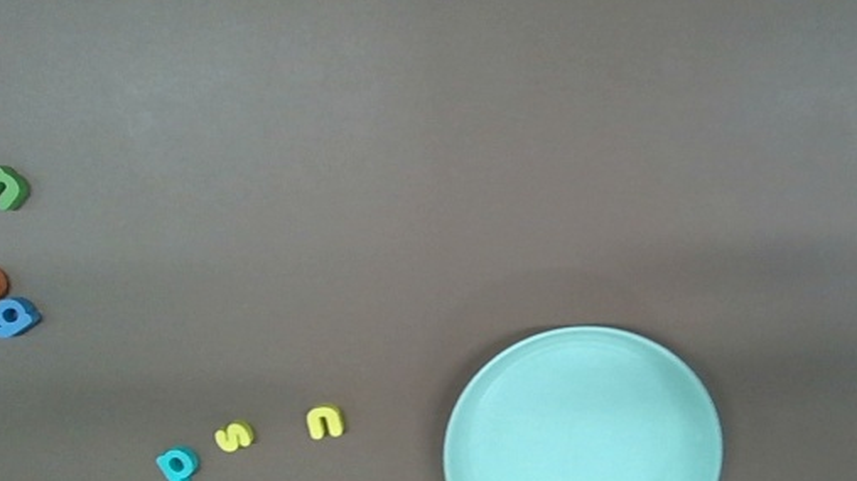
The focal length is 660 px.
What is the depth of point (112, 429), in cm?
49.1
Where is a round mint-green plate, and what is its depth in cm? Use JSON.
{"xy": [582, 436], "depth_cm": 48.4}
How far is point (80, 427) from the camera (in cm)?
49.1
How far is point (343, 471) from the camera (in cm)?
49.7
